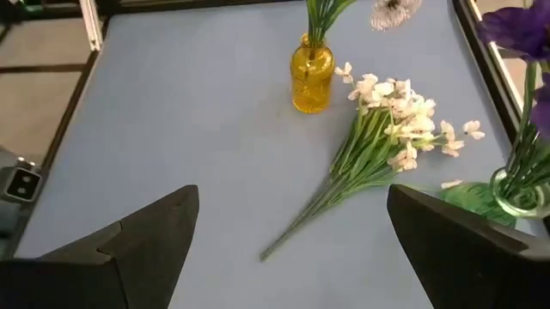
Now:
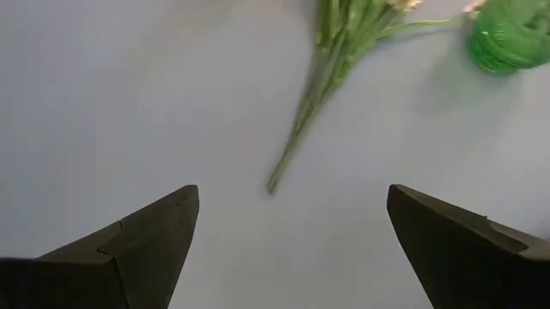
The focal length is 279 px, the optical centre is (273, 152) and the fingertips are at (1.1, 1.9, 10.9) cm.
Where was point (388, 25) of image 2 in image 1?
[379, 178]
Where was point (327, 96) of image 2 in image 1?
[320, 212]
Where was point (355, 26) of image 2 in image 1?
[356, 171]
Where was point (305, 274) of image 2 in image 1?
out of view
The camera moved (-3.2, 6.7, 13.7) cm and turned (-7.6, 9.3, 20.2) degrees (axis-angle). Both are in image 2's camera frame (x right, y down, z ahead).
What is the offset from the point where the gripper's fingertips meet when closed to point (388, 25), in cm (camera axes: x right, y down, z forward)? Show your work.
In image 1: (379, 178)
Lens distortion: small
Without the rotation = (379, 178) rotated by (7.6, -9.3, -20.2) degrees = (327, 112)
Disparity in y = 112 − 25 = 87 px
Pixels from centre = 112 − 152 = -40 px
Depth = (focal length × move down − pixels from centre × move ahead) ÷ disparity = (279 × 6.7 − (-40) × 13.7) ÷ 87 = (1869.3 − (-548)) ÷ 87 = 2417.3 ÷ 87 = 27.8 cm
Right of the camera ≈ 11.6 cm
Down from the camera ≈ -12.8 cm
From the fingertips = (right, down, depth) − fingertips = (11.6, -12.8, 27.8) − (1.1, 1.9, 10.9) = (10.5, -14.7, 16.9) cm
Between the fingers? no
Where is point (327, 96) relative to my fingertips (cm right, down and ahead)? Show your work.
In image 1: (320, 212)
Lens distortion: small
Without the rotation = (320, 212) rotated by (7.6, -9.3, -20.2) degrees = (286, 163)
Disparity in y = 163 − 96 = 67 px
Pixels from centre = 163 − 152 = 11 px
Depth = (focal length × move down − pixels from centre × move ahead) ÷ disparity = (279 × 6.7 − 11 × 13.7) ÷ 67 = (1869.3 − 150.7) ÷ 67 = 1718.6 ÷ 67 = 25.7 cm
Right of the camera = (x − centre x) × depth ÷ focal length = (327 − 273) × 25.7 ÷ 279 = 5.0 cm
Down from the camera = (y − centre y) × depth ÷ focal length = (96 − 152) × 25.7 ÷ 279 = -5.2 cm
From the fingertips = (right, down, depth) − fingertips = (5.0, -5.2, 25.7) − (1.1, 1.9, 10.9) = (3.9, -7.1, 14.8) cm
Between the fingers? no
